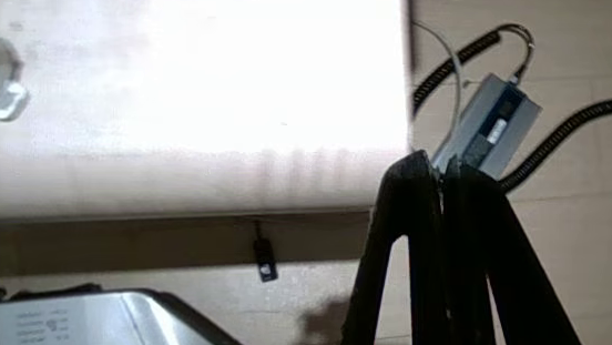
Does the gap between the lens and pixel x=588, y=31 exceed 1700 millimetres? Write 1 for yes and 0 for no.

0

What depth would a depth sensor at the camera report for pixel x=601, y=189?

~1123 millimetres.

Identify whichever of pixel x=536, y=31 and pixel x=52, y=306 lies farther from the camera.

Pixel x=536, y=31.

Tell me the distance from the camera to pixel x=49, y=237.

~1081 millimetres.

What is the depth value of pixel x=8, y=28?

~389 millimetres.

